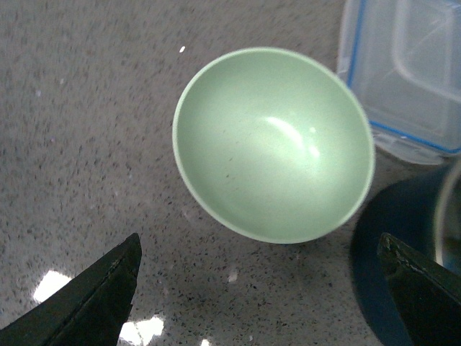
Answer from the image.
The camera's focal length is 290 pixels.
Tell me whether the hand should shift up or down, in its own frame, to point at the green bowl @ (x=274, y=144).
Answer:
Down
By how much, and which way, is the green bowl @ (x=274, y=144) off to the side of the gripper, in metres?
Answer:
0.026 metres to the right
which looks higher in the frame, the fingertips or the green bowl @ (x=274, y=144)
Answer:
The green bowl @ (x=274, y=144)
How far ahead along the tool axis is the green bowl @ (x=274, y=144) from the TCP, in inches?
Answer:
Approximately 5.4 inches
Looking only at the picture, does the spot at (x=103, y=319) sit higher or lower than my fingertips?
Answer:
Lower
